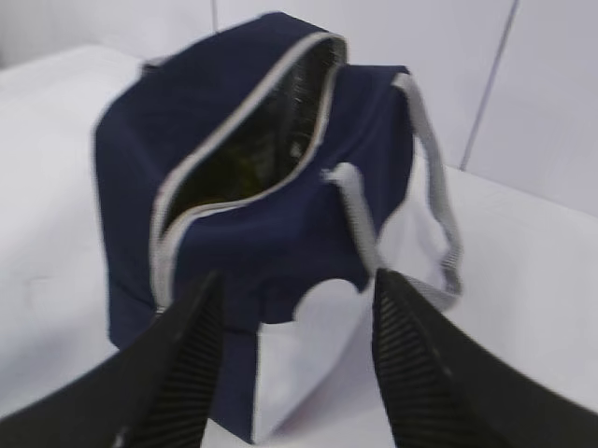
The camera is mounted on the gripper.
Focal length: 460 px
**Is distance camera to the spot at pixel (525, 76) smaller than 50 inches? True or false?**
true

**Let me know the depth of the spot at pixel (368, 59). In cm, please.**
approx. 59.7 centimeters

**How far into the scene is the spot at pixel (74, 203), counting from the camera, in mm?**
approx. 517 millimeters

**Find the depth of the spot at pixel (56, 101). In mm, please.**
approx. 720 millimeters

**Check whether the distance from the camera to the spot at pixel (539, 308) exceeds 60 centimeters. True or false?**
false

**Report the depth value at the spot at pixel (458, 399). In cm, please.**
approx. 6.7 centimeters

